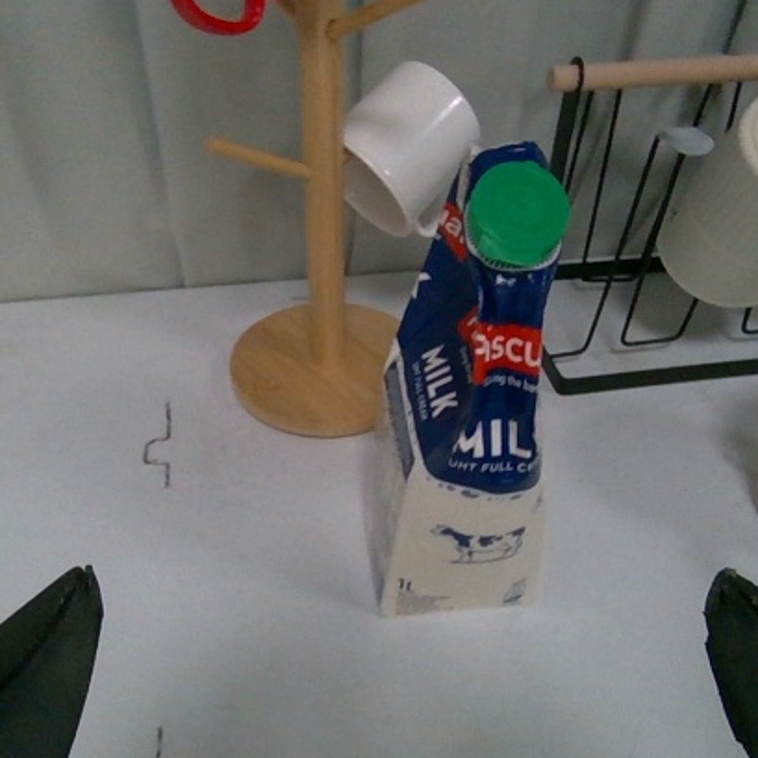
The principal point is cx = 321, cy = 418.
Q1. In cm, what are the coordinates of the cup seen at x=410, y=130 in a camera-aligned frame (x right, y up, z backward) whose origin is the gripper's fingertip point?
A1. (3.6, 17.0, -27.9)

